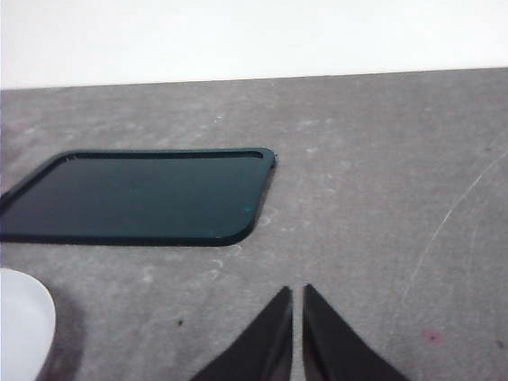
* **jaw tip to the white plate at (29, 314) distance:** 24.2 centimeters
